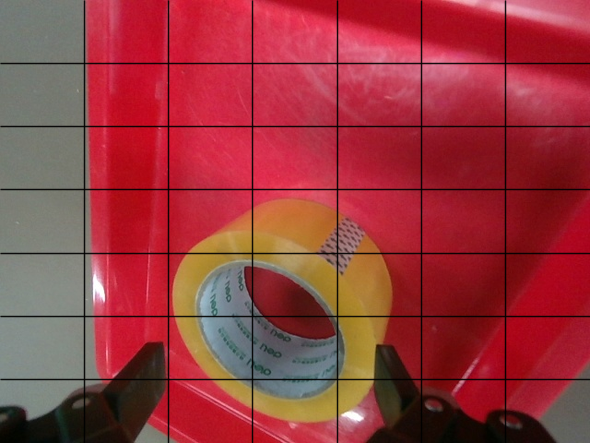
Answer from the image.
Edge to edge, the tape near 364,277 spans one hundred eight millimetres.
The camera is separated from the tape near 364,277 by one hundred sixty-five millimetres.
